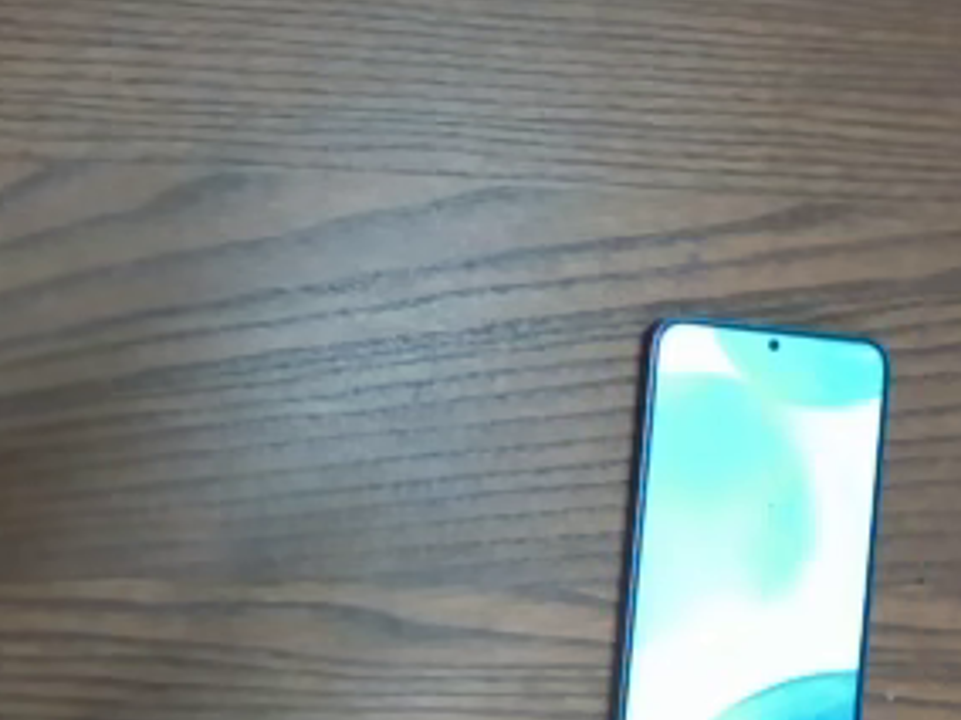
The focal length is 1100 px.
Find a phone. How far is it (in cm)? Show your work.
Location: (746, 610)
Endpoints: (627, 580), (866, 601)
Size in the image = sqrt((866 - 627)**2 + (601 - 580)**2) = 240 px
Actual size ~ 7.5 cm
Distance from the camera = focal length * actual size / size in the image = 1100 * 7.5 / 240 = 34.4 cm
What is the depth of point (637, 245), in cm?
33.5
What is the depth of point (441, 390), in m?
0.328
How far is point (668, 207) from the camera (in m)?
0.337
